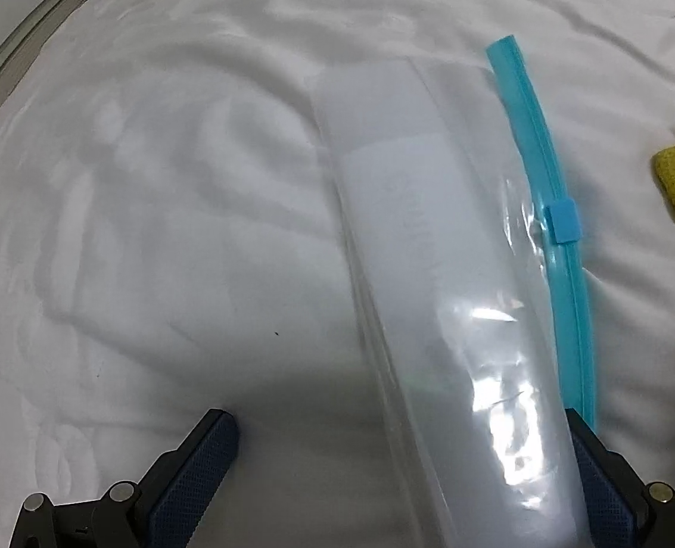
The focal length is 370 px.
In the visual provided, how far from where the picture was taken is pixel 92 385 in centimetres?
11.4

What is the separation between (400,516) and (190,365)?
76 millimetres

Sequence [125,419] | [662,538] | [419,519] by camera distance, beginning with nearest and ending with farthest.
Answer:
[662,538] < [419,519] < [125,419]

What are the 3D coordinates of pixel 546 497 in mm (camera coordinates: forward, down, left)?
(65, 53, -49)

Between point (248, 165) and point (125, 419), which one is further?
point (248, 165)

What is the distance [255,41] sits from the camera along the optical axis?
16.3 centimetres

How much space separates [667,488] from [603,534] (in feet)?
0.064

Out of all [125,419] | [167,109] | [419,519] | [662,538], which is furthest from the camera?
[167,109]

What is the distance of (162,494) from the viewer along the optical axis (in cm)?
6.5

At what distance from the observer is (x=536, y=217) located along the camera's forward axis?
0.099m

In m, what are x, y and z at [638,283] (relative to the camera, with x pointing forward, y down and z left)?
(0.085, 0.001, -0.091)

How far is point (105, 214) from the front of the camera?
14.1cm

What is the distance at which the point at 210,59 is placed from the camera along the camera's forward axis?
6.57 inches

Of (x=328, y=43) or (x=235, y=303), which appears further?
(x=328, y=43)

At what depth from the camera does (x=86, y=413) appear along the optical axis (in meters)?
0.110

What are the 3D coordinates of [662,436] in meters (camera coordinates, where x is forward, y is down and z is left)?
(0.067, 0.045, -0.093)

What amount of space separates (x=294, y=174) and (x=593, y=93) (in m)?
0.126

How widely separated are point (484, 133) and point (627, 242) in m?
0.061

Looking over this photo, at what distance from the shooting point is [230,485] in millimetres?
92

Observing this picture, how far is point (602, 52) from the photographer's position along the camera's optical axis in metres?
0.120

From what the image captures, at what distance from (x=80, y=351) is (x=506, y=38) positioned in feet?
0.718

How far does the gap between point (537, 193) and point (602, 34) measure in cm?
13.0

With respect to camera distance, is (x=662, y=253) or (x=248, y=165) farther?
(x=248, y=165)
